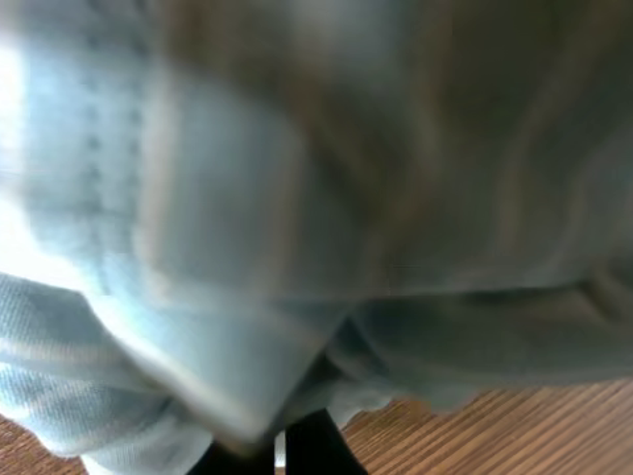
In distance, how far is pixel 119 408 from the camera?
7.9cm

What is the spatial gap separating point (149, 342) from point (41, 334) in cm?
1.8

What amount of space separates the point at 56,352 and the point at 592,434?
20.7 cm

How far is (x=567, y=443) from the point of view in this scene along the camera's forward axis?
18.1 cm

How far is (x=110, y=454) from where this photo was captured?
84 millimetres

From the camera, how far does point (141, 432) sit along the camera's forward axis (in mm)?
84

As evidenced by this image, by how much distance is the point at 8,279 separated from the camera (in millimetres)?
69

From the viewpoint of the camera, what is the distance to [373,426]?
13.0 centimetres

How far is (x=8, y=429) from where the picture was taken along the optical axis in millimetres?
86

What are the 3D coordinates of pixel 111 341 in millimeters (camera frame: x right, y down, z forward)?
(-37, 19, 74)

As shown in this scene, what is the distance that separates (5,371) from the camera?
70 mm

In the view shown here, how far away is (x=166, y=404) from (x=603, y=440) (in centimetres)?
19.5

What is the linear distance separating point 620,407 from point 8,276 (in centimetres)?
22.2

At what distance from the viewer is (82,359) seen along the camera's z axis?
72 mm

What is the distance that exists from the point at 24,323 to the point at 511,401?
0.493ft

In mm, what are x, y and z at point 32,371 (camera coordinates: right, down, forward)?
(-50, 24, 71)

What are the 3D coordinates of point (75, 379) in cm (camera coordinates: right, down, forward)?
(-4.3, 2.6, 7.4)
